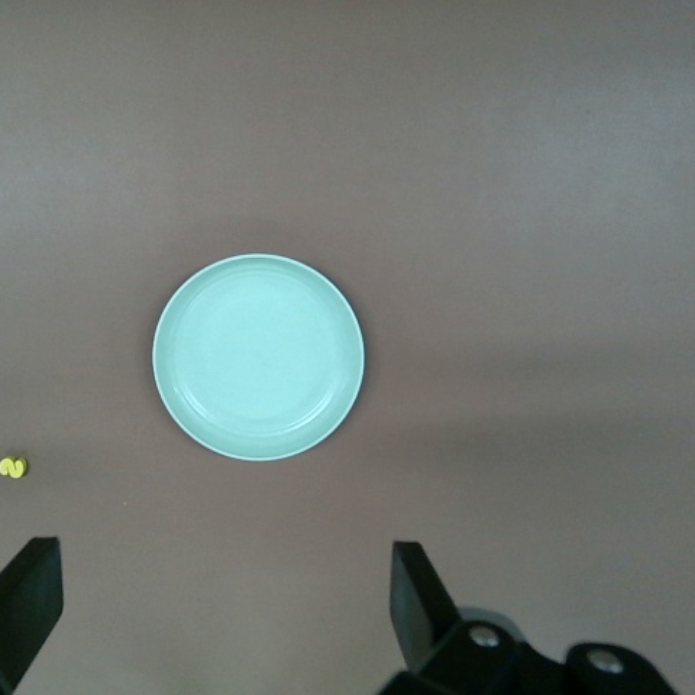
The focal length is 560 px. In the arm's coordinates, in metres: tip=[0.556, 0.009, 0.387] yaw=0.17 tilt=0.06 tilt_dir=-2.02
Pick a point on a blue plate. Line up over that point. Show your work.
Blue plate: at (257, 348)
Where the gripper would land: (267, 346)
Offset right in the picture ≈ -0.010 m
Offset up in the picture ≈ -0.001 m
Picture right, in the arm's axes = (cos(yaw), sin(yaw)) = (cos(0.17), sin(0.17)) = (0.986, 0.169)
Picture up, in the arm's axes = (-sin(yaw), cos(yaw)) = (-0.169, 0.986)
Move = offset right × picture right + offset up × picture up = -0.010 × (0.986, 0.169) + (-0.001) × (-0.169, 0.986) = (-0.010, -0.003) m
New position = tip + move = (0.556, 0.009) + (-0.010, -0.003) = (0.546, 0.006) m
Distance to move = √((-0.010)² + (-0.003)²) = 0.010 m
Already lined up (within 0.02 m)? 0.010 < 0.02, so yes
